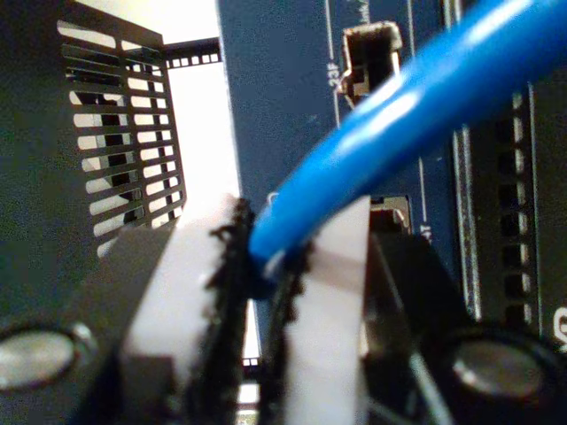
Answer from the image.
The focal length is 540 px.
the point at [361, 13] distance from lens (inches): 4.4
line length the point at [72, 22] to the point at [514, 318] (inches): 13.6
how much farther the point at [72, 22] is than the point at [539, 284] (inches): 10.0
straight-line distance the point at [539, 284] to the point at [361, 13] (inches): 2.5
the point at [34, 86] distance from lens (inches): 12.4
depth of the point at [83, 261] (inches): 13.7
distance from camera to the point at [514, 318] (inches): 4.2
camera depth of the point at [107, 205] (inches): 15.4
